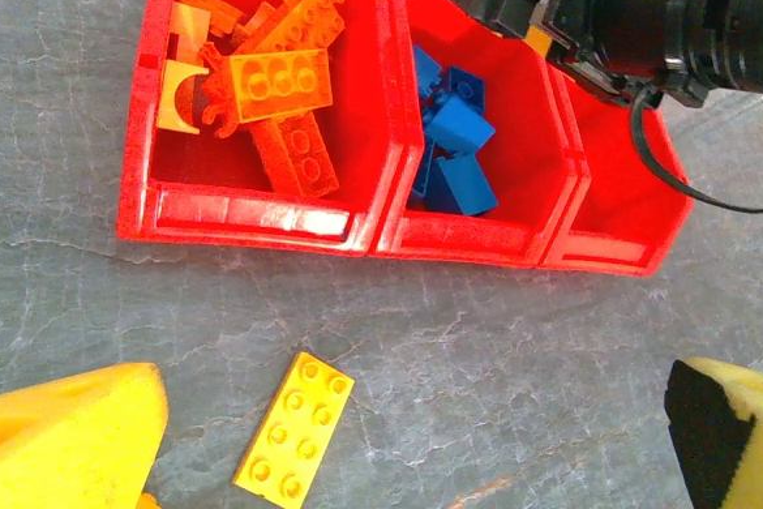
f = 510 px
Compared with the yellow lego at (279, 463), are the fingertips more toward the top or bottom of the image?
top

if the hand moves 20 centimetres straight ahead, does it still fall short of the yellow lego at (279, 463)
no

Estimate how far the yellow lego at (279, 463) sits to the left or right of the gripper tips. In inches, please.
left 2.3

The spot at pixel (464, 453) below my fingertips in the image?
yes

